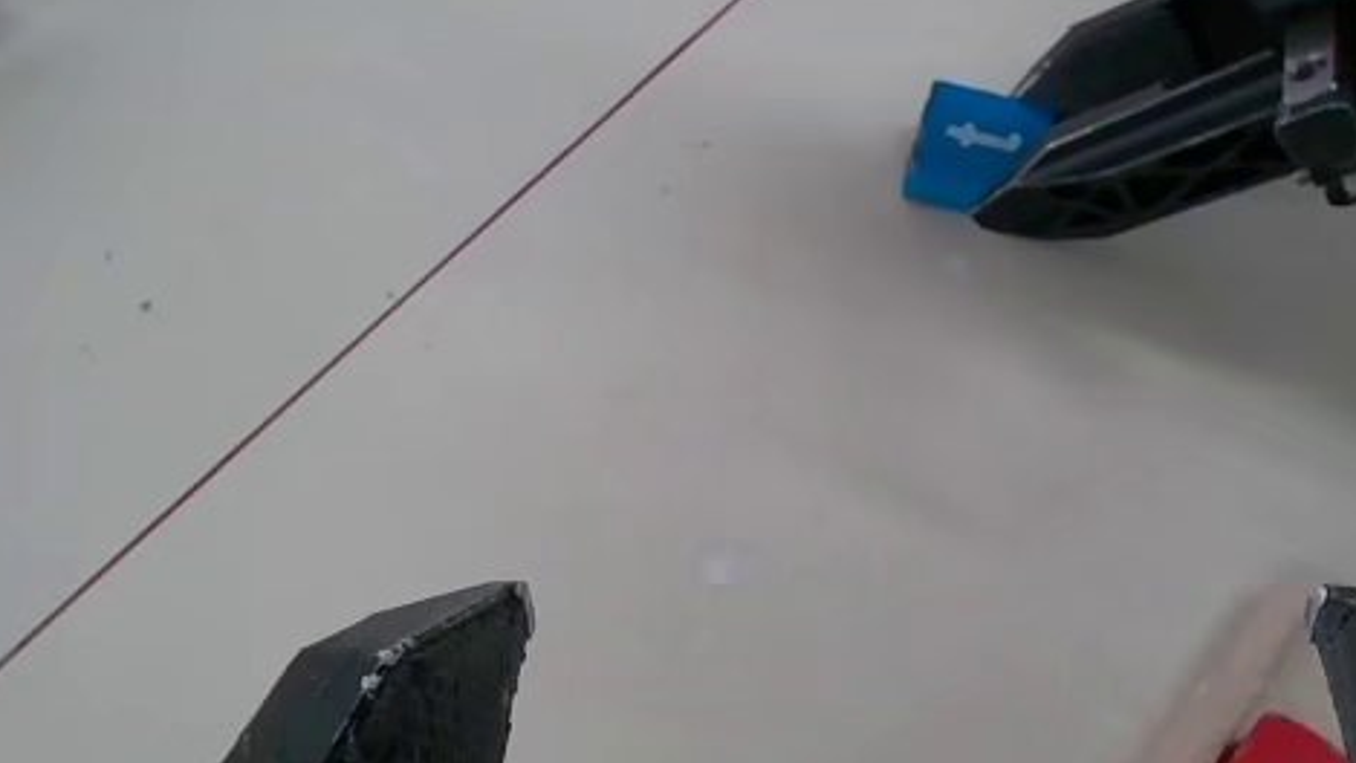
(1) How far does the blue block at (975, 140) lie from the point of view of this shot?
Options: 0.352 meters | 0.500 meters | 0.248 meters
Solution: 0.248 meters
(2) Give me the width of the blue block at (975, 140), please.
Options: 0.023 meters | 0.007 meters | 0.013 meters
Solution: 0.023 meters
